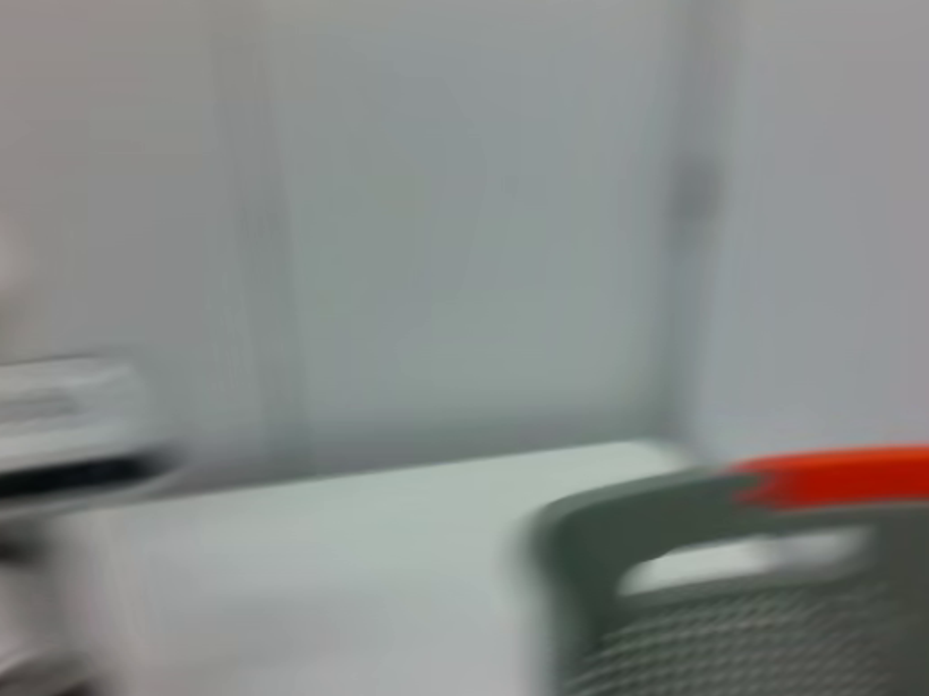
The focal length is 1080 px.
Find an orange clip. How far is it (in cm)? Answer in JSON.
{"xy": [870, 473], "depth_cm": 48.3}
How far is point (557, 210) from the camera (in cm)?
76.9
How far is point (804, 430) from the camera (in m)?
0.676
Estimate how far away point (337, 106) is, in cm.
69.8
